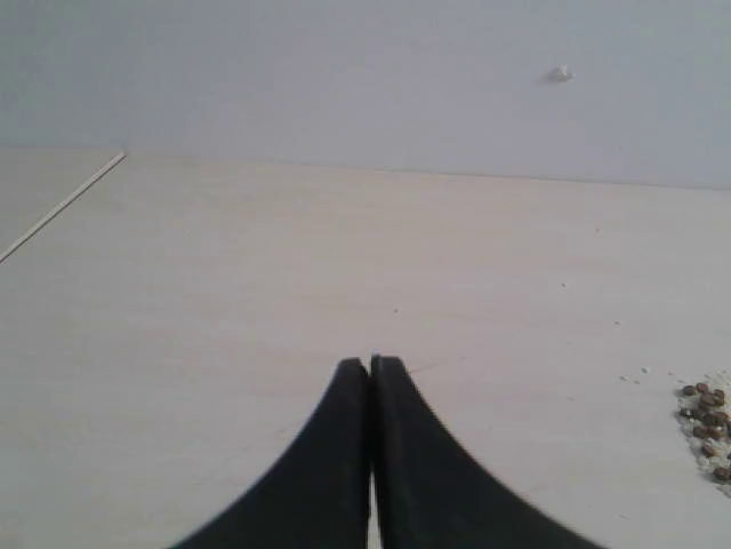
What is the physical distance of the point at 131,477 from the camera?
320mm

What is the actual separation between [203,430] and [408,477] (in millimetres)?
306

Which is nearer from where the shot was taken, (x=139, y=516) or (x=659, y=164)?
(x=139, y=516)

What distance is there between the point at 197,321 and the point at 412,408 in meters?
0.37

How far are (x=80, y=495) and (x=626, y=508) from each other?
299 millimetres

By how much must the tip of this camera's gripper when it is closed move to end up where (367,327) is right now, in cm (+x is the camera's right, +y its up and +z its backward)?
(0.1, -2.9, -31.8)

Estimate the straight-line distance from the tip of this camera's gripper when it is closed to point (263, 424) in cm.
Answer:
25.6

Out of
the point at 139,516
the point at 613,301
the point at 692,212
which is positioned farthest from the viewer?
the point at 692,212

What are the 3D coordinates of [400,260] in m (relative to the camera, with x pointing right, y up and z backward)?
(0.034, -0.010, -0.524)

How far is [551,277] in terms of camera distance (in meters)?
0.51

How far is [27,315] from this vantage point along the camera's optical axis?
43.9cm

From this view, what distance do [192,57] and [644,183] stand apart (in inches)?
21.88

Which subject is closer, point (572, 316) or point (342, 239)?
point (572, 316)

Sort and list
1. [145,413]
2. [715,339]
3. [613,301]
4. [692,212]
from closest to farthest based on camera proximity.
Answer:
[145,413] → [715,339] → [613,301] → [692,212]

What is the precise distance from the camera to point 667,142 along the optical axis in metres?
0.66

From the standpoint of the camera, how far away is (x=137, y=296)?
46.3 cm

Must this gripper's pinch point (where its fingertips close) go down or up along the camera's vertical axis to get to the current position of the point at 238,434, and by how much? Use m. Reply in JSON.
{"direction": "down", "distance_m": 0.082}

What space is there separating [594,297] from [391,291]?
0.569 ft

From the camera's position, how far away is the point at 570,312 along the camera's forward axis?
464mm

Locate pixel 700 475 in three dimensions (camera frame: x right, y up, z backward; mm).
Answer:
(198, -132, -333)

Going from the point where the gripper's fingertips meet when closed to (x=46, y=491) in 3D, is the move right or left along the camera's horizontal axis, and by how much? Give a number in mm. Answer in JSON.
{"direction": "left", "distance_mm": 176}

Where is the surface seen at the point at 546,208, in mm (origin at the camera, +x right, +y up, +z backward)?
(204, 45, -628)

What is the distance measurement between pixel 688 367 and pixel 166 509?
0.36 meters

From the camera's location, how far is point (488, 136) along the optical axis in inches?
26.44

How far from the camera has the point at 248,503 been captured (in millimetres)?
68

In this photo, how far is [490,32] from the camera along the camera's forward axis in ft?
1.98

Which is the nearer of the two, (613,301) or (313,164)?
(613,301)
